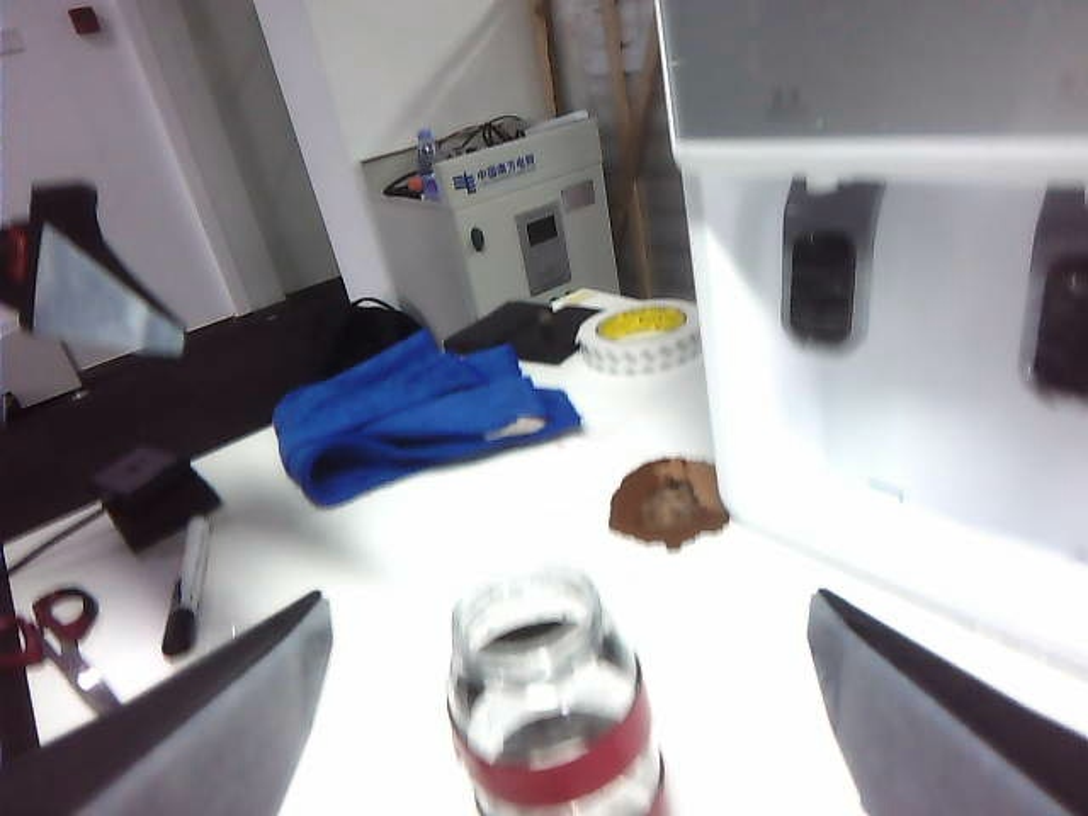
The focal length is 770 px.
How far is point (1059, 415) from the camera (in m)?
0.317
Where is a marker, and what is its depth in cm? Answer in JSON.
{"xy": [179, 636], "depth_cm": 43.7}
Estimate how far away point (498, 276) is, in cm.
177.8
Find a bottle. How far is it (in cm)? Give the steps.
Pixel: (549, 709)
Edges: (454, 727), (642, 685)
Size in pixels = sqrt((642 - 454)^2 + (727 - 685)^2) = 193 px
Real size: about 5.7 cm
Distance = focal length * real size / size in pixels = 770 * 5.7 / 193 = 22.7 cm
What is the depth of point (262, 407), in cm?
250.0
